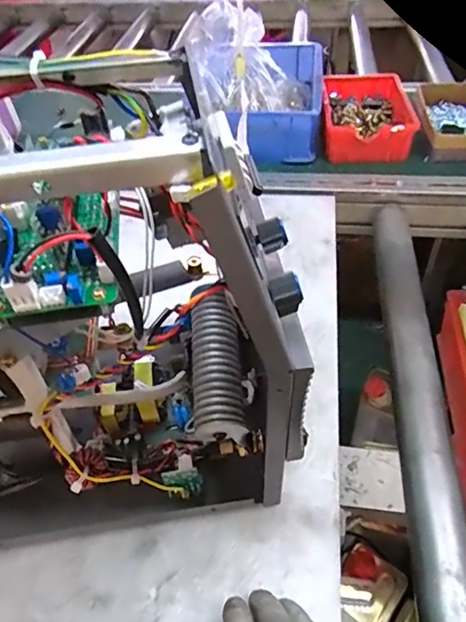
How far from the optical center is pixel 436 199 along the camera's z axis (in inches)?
27.74

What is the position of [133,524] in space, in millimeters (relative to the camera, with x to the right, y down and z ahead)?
(-81, 173, 393)

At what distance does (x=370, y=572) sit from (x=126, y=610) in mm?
549

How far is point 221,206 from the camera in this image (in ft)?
0.662

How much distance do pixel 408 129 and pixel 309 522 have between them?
577 mm

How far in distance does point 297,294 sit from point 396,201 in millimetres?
519

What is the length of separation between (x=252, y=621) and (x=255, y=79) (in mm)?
727

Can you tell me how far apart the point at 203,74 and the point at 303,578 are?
69.5cm

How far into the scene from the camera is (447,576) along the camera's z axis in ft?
1.200

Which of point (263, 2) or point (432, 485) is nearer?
point (432, 485)

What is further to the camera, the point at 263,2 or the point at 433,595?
the point at 263,2

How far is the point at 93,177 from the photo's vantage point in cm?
21.1

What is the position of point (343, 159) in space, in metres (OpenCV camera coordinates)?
(0.171, -0.234, 0.749)

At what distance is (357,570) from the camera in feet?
2.533

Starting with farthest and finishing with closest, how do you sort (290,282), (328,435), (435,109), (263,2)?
(263,2), (435,109), (328,435), (290,282)

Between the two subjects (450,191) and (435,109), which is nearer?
(450,191)

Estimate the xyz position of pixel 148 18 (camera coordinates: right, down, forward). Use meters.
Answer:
(-0.257, -0.891, 1.479)

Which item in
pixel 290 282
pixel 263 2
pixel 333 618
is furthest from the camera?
pixel 263 2

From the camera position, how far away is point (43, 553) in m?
0.378

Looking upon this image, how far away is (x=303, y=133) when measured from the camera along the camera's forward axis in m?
0.728

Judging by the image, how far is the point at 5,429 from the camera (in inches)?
14.84

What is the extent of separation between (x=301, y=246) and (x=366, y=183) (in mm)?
187

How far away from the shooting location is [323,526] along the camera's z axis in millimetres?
380
